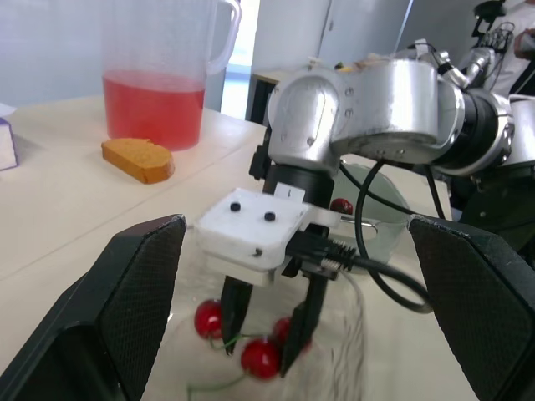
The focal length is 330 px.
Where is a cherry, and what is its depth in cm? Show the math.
Location: (206, 321)
Opposite edges: (207, 300), (208, 337)
Apparent size = √((208 - 207)² + (337 - 300)²) = 37 px
Physical size ≈ 2.8 cm
Distance = focal length · physical size / apparent size = 330 · 2.8 / 37 = 25.0 cm
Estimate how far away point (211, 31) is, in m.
0.548
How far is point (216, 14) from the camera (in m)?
0.565
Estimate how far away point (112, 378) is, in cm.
6.1
